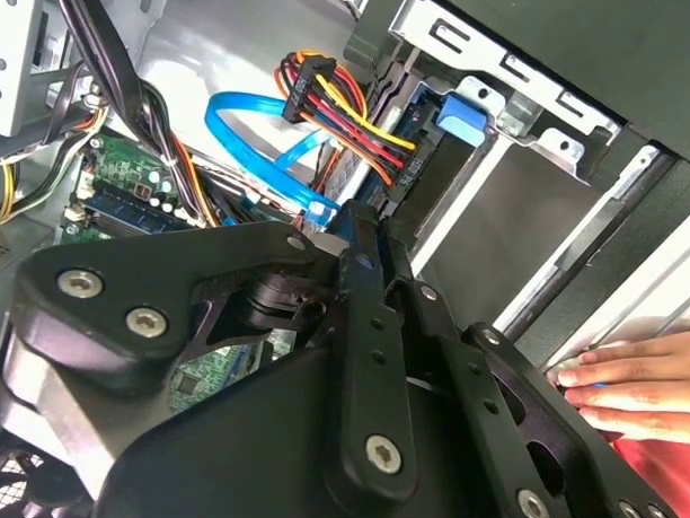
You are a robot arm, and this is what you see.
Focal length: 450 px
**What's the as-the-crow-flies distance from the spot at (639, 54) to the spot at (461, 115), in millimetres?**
53 millimetres.

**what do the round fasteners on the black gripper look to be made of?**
Silvery metal, probably steel

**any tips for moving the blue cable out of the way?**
Ease it aside gently without sharp bends, and don't tug on its connectors.

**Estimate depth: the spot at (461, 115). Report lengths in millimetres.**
155 millimetres.

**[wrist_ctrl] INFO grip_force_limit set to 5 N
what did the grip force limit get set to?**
The grip force limit was set to 5 N.

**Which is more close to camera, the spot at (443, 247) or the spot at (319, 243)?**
The spot at (319, 243).

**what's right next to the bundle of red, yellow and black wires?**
A looped blue cable is right next to the wire bundle.

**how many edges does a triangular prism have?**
Nine edges

